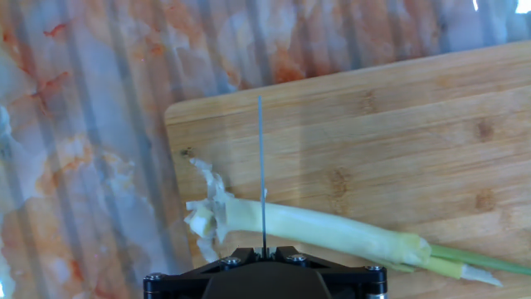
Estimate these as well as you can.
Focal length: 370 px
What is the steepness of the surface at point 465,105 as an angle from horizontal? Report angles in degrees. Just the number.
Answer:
1
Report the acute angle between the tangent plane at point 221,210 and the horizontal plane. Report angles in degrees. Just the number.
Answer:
14
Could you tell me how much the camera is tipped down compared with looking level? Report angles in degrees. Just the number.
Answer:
87
